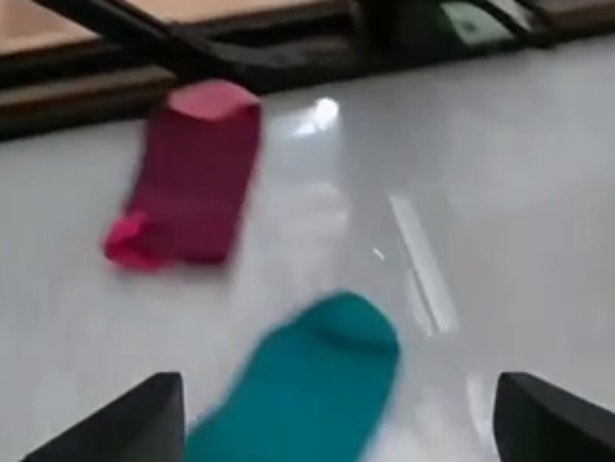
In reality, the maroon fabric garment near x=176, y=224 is 7.2 centimeters wide.
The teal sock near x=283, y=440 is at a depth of 35.7 centimeters.
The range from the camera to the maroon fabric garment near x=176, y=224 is 41.7 centimeters.
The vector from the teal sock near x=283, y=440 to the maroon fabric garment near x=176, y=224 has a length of 14.9 centimeters.
